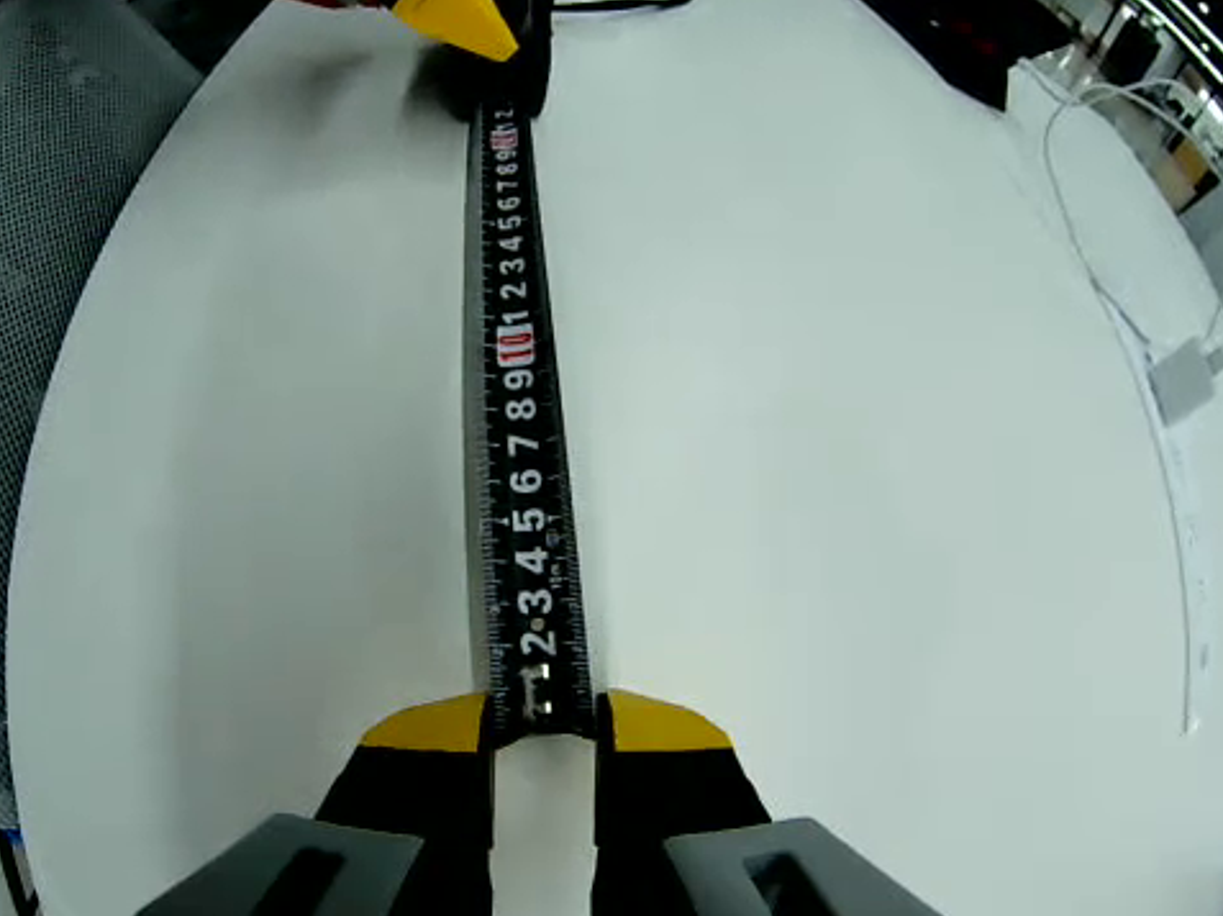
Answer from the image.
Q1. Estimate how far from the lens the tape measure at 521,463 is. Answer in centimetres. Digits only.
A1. 13.6

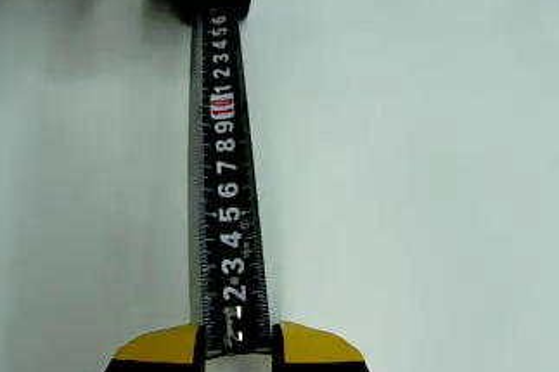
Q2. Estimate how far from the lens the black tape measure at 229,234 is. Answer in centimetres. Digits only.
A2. 12.3

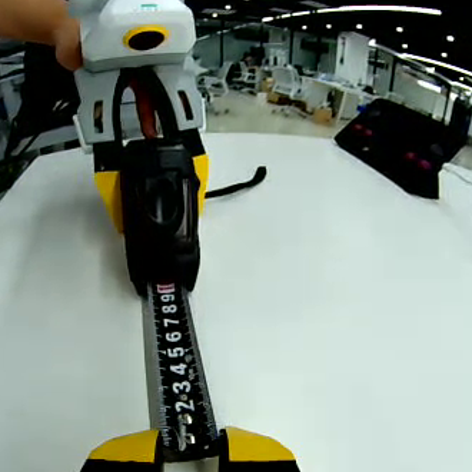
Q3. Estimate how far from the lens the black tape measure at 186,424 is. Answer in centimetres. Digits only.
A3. 11.6

